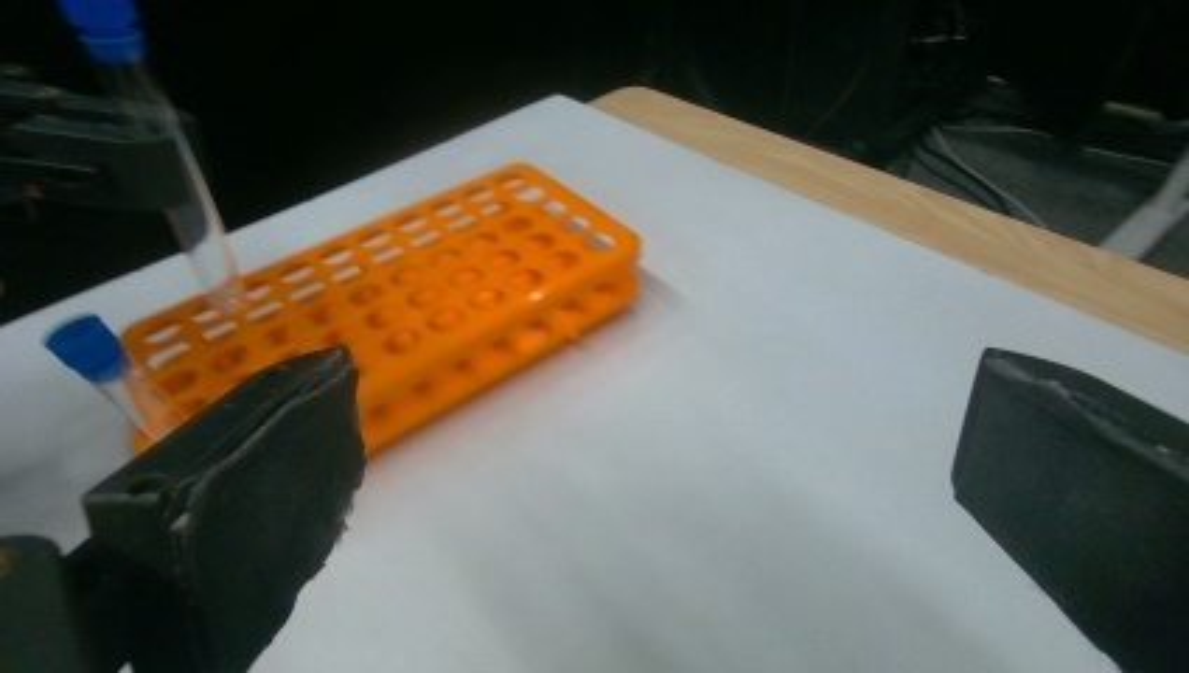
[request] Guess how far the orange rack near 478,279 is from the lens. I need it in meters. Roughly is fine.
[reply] Around 0.31 meters.
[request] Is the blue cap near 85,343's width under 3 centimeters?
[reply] Yep.
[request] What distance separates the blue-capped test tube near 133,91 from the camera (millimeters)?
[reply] Maybe 176 millimeters.
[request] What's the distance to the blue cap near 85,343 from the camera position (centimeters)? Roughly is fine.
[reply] That's 19 centimeters.
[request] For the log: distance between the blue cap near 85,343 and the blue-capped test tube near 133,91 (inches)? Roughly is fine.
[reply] Around 3 inches.
